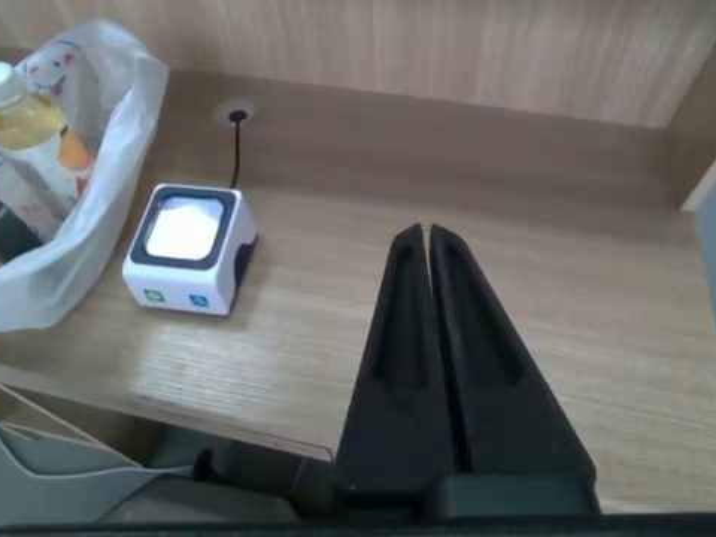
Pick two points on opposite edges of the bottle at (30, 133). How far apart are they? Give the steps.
Actual size ~ 6.4 cm
Endpoints: (5, 154), (60, 109)
Size in pixels = sqrt((60 - 5)**2 + (154 - 109)**2) = 71 px
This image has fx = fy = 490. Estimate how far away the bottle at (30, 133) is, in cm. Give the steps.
Distance = focal length * actual size / size in pixels = 490 * 6.4 / 71 = 44.2 cm
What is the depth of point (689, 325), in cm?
46.0
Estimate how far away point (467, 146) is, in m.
0.611
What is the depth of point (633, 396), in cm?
41.8
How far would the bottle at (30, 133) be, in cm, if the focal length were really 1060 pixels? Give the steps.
Distance = focal length * actual size / size in pixels = 1060 * 6.4 / 71 = 95.5 cm
